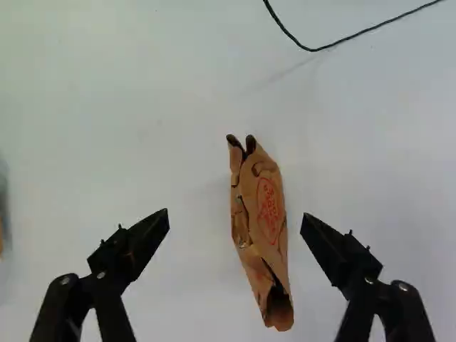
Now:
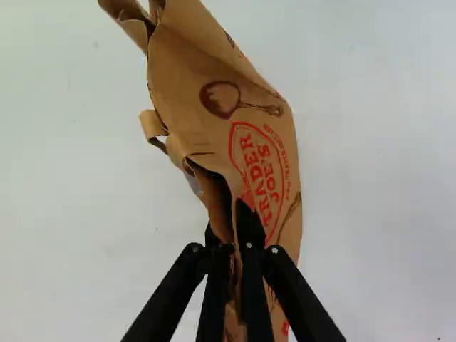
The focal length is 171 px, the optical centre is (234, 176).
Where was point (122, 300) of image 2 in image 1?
[160, 294]
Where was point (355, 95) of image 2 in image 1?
[319, 156]
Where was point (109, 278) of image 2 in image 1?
[152, 277]
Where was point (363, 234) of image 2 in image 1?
hidden
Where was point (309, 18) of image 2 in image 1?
[289, 111]
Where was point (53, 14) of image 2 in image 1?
[130, 99]
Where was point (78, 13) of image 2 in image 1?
[147, 101]
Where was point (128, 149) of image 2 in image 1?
[174, 186]
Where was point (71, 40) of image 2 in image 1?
[142, 117]
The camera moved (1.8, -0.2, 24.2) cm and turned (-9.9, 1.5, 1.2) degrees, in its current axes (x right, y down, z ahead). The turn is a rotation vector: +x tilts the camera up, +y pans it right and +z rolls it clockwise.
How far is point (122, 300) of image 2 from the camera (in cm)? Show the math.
In image 1: (160, 294)
Lens distortion: small
Without the rotation = (160, 294) rotated by (9.9, -1.5, -1.2) degrees = (164, 257)
Shift in y = 257 - 300 = -43 px
Pixels from centre = 257 - 176 = 81 px
Depth = (focal length * move down - pixels from centre * move ahead) / shift = (171 * (-0.2) - 81 * 24.2) / (-43) = (-34.2 - 1960.2) / (-43) = -1994.4 / (-43) = 46.4 cm
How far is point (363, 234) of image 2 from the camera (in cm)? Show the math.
In image 1: hidden, so can't triangulate
Estimated depth: about 41.4 cm
